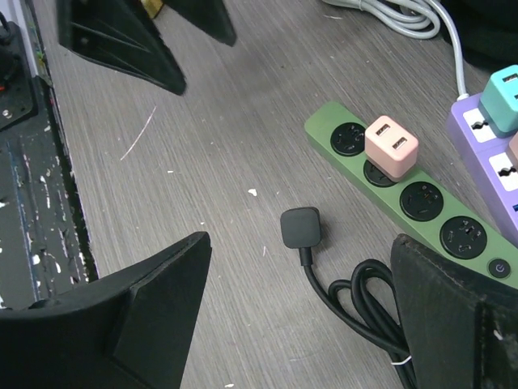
Relative to the teal charger, is a leftward gripper move in the camera view a move toward or away from it? away from
Trimming one side off the image so that the green power strip stays in, which side goes, the right or left? left
Which side of the pink plug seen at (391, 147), left or right in the camera view, faces away from the teal charger? left
In standard image coordinates, where y grows downward, which of the green power strip or the teal charger has the smaller y value? the teal charger
